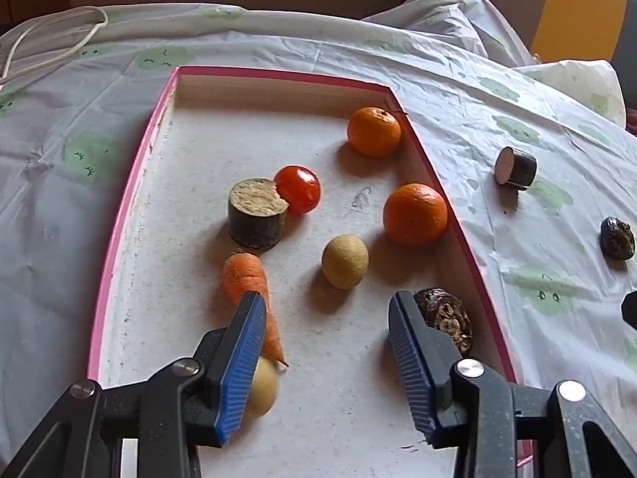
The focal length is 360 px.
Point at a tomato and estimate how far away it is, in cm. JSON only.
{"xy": [297, 183], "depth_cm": 20.7}
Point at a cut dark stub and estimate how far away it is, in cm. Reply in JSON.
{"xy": [515, 168], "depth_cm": 26.9}
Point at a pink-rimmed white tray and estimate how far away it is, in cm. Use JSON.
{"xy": [339, 455], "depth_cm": 13.1}
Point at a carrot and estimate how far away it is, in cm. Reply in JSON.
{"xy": [242, 272], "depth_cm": 16.5}
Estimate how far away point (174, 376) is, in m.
0.072
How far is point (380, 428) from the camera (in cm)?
14.3
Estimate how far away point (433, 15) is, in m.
0.673
